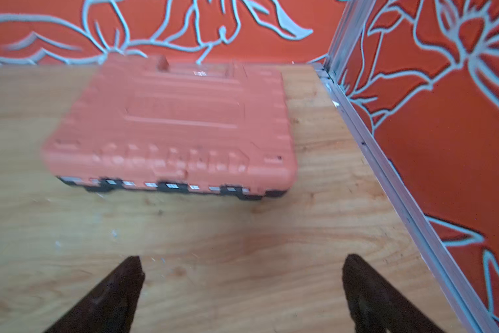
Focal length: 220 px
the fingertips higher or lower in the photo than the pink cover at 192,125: Lower
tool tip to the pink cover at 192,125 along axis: 6.8 in
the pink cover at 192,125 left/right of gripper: Left
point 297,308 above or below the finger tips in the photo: Below
